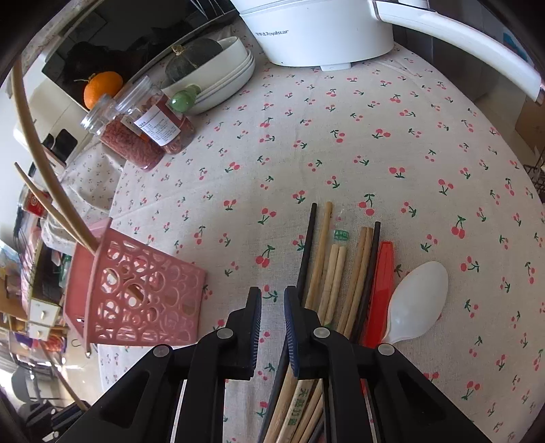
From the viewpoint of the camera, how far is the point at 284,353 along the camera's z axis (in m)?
0.124

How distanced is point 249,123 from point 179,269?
18.2cm

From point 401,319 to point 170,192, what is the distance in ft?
0.868

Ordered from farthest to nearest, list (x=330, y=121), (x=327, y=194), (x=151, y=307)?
1. (x=330, y=121)
2. (x=327, y=194)
3. (x=151, y=307)

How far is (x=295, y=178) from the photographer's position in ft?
0.565

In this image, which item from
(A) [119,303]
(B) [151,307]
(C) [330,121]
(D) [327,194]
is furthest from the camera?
(C) [330,121]

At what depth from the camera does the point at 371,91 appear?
0.174 meters

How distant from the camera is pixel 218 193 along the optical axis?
0.655ft

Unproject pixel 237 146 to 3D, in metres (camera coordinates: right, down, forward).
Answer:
(-0.040, -0.104, 0.214)

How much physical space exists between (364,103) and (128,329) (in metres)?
0.282

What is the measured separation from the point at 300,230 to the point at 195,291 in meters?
0.097

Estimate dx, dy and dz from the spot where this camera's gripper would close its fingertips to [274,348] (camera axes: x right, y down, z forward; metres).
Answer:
(-0.001, 0.038, 0.002)

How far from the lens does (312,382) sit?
108mm

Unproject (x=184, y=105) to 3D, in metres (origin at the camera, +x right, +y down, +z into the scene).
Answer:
(-0.109, -0.164, 0.201)

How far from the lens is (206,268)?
17.6 centimetres

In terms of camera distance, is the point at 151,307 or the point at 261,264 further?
the point at 261,264

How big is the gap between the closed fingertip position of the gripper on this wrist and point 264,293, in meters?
0.021

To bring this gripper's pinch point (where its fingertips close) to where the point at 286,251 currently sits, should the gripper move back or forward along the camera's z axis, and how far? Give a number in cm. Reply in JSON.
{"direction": "forward", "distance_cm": 2.4}

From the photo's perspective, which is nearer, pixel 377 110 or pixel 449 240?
pixel 449 240

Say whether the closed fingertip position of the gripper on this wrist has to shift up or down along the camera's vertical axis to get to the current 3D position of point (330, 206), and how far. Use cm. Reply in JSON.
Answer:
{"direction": "up", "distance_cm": 6.1}

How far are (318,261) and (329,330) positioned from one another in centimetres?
6.3

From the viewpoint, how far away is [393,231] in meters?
0.128

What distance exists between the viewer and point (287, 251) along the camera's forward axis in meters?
0.154

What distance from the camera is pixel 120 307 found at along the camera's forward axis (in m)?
0.095

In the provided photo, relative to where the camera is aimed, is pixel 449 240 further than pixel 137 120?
No

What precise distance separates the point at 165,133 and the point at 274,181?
0.574ft

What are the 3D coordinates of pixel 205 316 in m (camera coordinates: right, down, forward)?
(-0.057, 0.064, 0.160)
